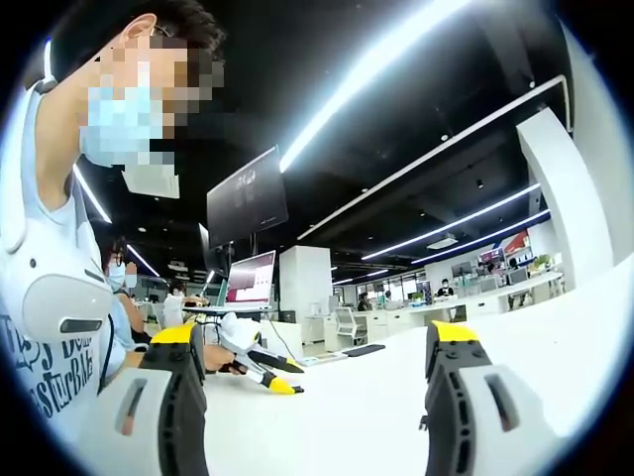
The vector from the table at (366, 408) to the surface at (412, 122) has a length of 2.73 meters.
The estimated depth of the table at (366, 408) from the camera is 0.22 meters.
The distance between the lens and the surface at (412, 122) is 2.09 meters.
The camera depth at the surface at (188, 211) is 3.40 meters.
The actual distance between the surface at (294, 310) and the surface at (360, 218) is close to 2.50 meters.
The surface at (294, 310) lies at roughly 4.50 meters from the camera.
